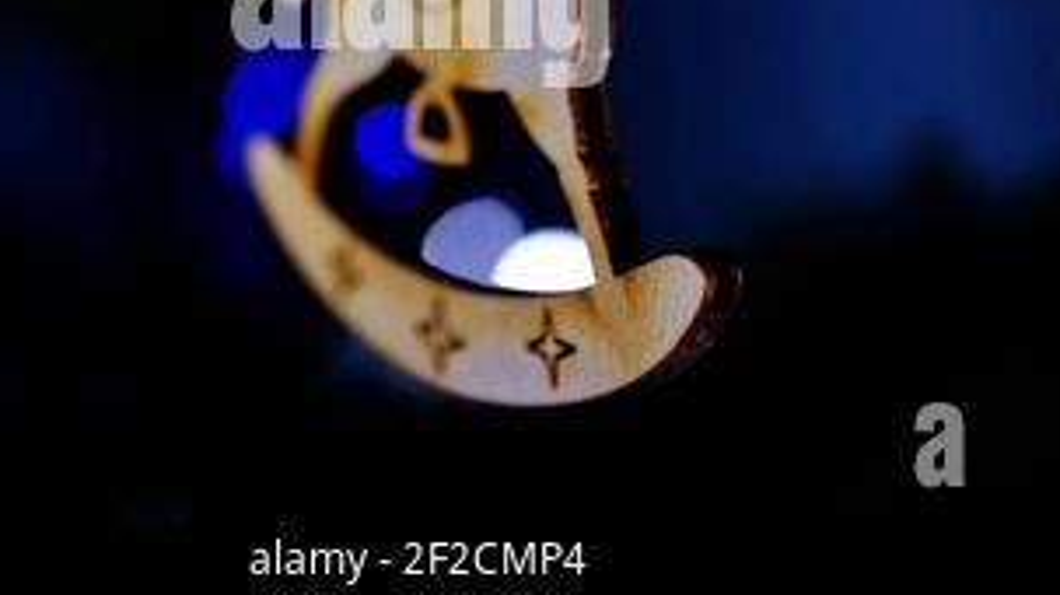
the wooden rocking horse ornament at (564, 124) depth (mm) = 310
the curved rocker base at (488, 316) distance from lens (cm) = 32
